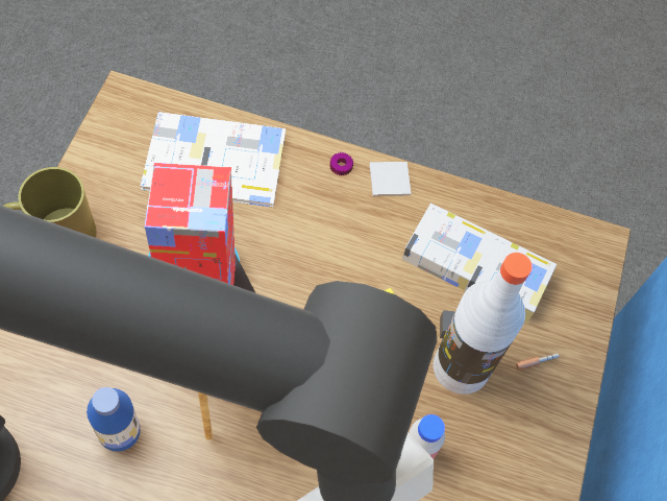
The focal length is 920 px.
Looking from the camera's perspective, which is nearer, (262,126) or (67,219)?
(67,219)

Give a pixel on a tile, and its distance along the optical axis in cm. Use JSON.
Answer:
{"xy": [390, 179], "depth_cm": 136.1}

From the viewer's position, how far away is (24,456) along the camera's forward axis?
3.727ft

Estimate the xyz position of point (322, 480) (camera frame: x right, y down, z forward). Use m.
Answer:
(-0.008, 0.165, 0.662)

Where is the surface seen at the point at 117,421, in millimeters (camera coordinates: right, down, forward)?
(-253, 199, 1070)

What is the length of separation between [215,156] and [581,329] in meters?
0.575

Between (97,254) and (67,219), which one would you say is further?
(67,219)

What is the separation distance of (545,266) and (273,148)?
0.428 m

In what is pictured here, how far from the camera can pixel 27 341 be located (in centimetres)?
120.6

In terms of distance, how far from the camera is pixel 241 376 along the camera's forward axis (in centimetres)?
55.7

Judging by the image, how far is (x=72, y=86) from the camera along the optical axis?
232.6cm

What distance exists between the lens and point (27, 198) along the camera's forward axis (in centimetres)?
121.8

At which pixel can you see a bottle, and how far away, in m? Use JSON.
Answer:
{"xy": [114, 419], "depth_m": 1.066}

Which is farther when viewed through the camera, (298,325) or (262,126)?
(262,126)

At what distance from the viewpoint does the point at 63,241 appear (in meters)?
0.541

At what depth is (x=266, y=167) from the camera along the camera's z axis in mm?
1348

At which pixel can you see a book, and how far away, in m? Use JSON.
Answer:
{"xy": [221, 148], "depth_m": 1.357}

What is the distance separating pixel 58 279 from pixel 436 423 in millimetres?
652

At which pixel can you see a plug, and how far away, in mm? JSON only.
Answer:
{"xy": [535, 361], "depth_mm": 1236}

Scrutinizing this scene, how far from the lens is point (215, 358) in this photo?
551 millimetres

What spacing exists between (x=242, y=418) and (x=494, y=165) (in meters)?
1.313
